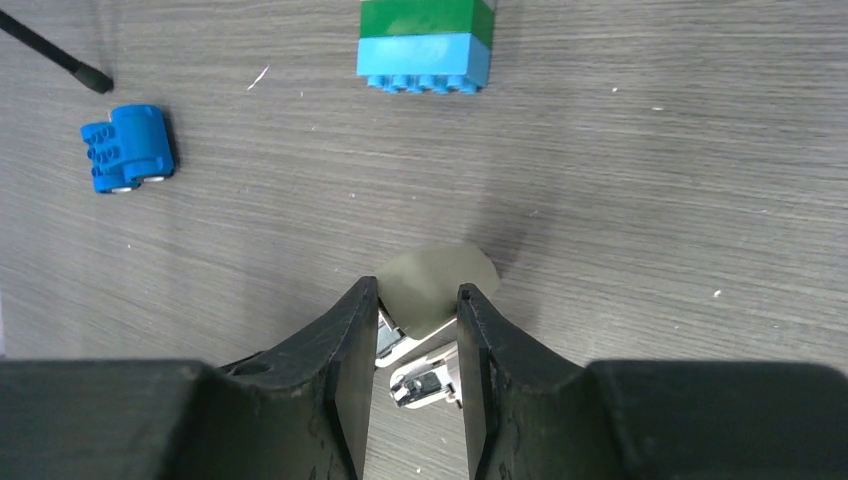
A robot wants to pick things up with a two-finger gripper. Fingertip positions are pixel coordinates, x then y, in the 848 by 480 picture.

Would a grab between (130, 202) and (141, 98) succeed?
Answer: Yes

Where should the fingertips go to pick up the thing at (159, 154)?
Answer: [[135, 91], [152, 199]]

